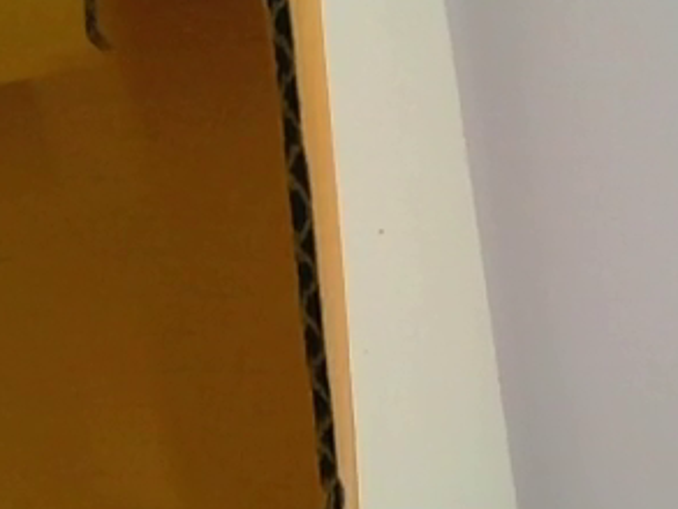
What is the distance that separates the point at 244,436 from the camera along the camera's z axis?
0.352 ft

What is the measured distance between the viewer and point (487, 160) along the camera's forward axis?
49.1 centimetres

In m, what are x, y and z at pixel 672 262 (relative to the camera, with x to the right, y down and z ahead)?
(0.176, 0.004, 0.474)

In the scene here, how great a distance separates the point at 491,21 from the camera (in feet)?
1.518

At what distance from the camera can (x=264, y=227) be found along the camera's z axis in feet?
0.337

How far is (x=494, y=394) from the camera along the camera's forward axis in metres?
0.496

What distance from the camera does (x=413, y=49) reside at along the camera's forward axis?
0.374 meters

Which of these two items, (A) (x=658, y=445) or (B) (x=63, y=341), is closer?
(B) (x=63, y=341)

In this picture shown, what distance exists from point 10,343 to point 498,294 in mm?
428

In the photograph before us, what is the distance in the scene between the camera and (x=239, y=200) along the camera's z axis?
0.337 ft

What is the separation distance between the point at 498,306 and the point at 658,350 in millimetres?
91

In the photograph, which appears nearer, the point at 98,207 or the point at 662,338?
the point at 98,207

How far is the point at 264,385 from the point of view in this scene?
10.6 cm

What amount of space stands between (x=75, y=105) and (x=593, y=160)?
40.4cm

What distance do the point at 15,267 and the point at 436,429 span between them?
0.324 meters

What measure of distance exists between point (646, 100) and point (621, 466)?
8.50 inches

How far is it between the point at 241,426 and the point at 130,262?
2.3cm

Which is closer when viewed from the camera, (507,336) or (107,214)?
(107,214)

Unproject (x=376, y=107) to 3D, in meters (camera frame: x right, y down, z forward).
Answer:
(0.014, -0.055, 0.340)

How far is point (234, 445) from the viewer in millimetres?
108

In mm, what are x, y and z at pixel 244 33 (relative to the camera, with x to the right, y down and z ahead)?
(-11, -25, 101)
